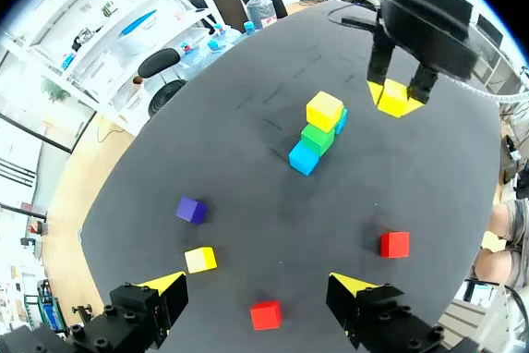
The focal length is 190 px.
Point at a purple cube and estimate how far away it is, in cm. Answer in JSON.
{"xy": [190, 210], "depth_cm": 26.3}
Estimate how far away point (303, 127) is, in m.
0.277
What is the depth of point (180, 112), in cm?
35.2
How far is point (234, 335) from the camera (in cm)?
23.8
